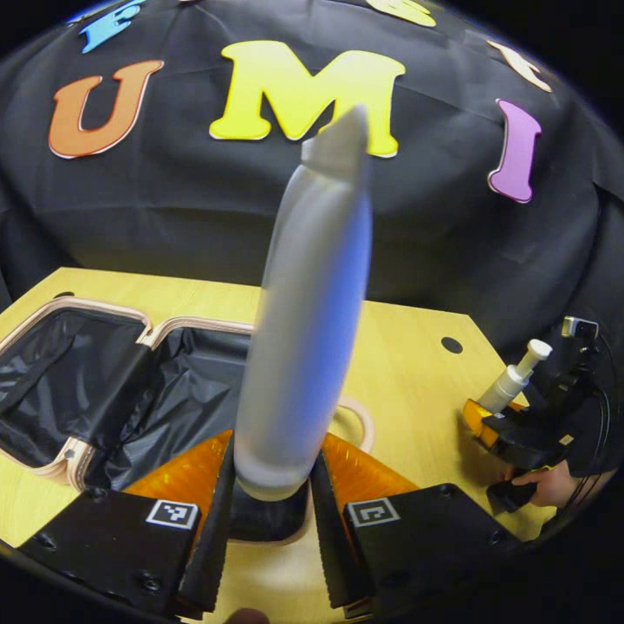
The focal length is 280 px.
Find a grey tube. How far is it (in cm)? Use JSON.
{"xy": [307, 321], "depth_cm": 8.0}
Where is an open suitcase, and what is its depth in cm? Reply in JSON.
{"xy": [104, 389], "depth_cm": 25.7}
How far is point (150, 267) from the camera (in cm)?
58.4
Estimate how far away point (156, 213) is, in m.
0.502
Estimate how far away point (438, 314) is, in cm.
61.4
